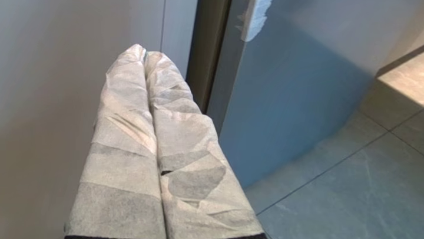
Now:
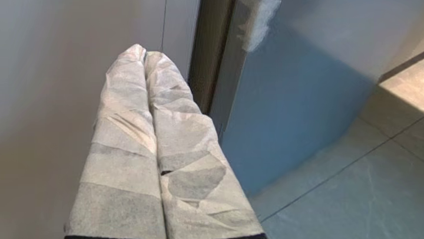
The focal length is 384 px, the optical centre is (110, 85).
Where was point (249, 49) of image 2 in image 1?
[247, 39]
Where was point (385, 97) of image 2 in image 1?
[383, 90]
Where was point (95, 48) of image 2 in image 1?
[96, 37]
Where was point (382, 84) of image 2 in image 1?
[381, 78]
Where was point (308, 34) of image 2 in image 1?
[305, 25]
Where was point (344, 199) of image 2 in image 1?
[342, 191]
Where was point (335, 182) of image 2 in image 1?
[334, 174]
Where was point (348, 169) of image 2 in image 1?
[347, 161]
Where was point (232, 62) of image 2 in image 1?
[231, 53]
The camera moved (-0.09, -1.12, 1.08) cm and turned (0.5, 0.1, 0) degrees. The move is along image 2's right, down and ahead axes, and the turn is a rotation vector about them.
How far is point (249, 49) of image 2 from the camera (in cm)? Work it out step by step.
In image 1: (247, 39)
Lens distortion: small
Without the rotation = (247, 39) rotated by (-0.5, -0.1, 0) degrees = (246, 42)
Parallax in y = 42 - 49 = -7 px, too small to triangulate
Estimated depth ≈ 61.1 cm
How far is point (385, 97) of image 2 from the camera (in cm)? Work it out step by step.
In image 1: (383, 90)
Lens distortion: small
Without the rotation = (383, 90) rotated by (-0.5, -0.1, 0) degrees = (382, 93)
Parallax in y = 93 - 97 = -4 px, too small to triangulate
Estimated depth ≈ 136.7 cm
